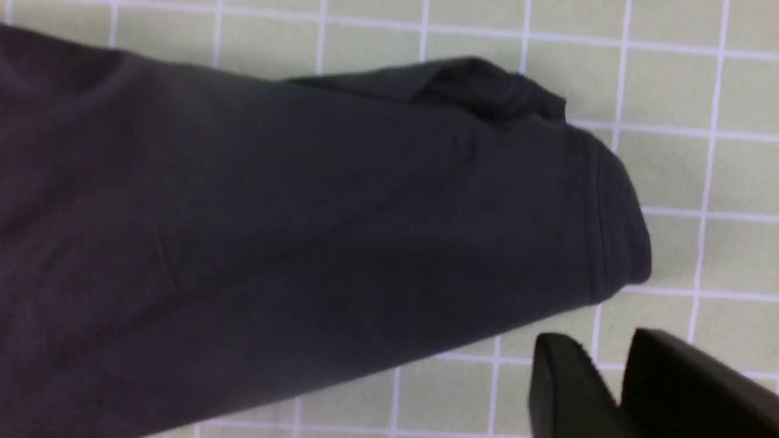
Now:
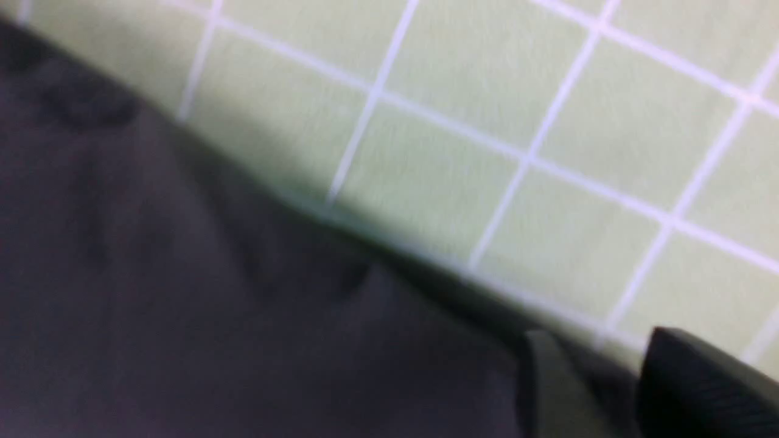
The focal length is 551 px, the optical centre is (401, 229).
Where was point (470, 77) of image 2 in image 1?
out of view
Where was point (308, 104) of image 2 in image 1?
out of view
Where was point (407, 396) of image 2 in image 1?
out of view
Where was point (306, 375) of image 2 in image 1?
out of view
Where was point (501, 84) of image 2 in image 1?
out of view
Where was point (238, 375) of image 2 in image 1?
out of view
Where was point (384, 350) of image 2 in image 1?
out of view
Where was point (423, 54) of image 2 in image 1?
out of view
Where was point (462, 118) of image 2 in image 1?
out of view
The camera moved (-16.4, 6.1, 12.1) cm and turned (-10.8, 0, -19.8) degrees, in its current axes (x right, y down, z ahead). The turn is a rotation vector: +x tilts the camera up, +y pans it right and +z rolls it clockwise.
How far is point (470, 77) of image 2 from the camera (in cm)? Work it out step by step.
In image 1: out of view, so can't triangulate
Estimated depth ≈ 15.5 cm
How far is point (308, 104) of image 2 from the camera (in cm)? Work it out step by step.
In image 1: out of view, so can't triangulate
Estimated depth ≈ 16.0 cm
